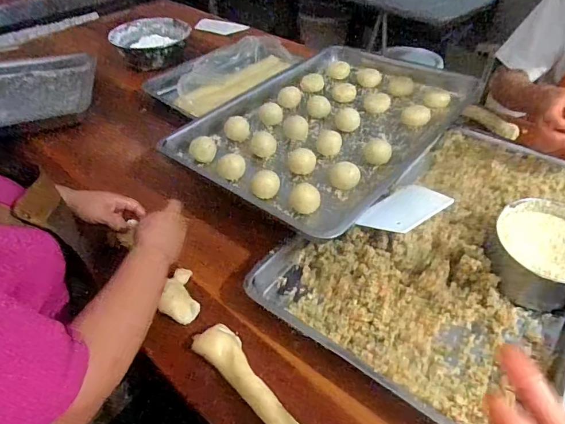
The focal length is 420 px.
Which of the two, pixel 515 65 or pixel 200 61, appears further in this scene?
pixel 200 61

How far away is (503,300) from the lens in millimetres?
590

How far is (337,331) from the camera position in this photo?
1.830 feet

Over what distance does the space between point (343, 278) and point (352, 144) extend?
1.016 feet

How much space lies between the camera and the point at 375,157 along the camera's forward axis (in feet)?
2.475

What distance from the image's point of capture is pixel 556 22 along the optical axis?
85.3 centimetres

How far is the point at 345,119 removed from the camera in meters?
0.834

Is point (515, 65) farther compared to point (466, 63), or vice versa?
point (466, 63)

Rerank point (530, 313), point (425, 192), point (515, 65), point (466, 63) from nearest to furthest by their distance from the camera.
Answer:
point (530, 313)
point (425, 192)
point (515, 65)
point (466, 63)

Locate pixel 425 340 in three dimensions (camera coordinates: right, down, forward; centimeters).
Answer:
(18.4, 16.6, 54.6)

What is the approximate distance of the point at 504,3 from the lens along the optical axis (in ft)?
5.235

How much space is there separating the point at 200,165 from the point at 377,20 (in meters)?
1.388

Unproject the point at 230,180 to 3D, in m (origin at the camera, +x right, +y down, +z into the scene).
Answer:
(-0.091, -0.054, 0.730)

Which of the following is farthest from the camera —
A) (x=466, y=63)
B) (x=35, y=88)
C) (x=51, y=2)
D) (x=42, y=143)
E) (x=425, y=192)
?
(x=466, y=63)

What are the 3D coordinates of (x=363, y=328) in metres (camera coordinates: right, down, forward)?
(0.107, 0.155, 0.559)

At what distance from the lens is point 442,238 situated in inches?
24.71

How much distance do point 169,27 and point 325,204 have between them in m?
0.849

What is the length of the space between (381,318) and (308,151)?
0.315 meters

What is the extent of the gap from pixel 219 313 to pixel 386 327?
0.744 feet

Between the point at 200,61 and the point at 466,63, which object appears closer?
the point at 200,61

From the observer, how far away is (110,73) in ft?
3.494

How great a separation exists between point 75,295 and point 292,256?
1.018 ft

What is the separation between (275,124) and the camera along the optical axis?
0.856 meters
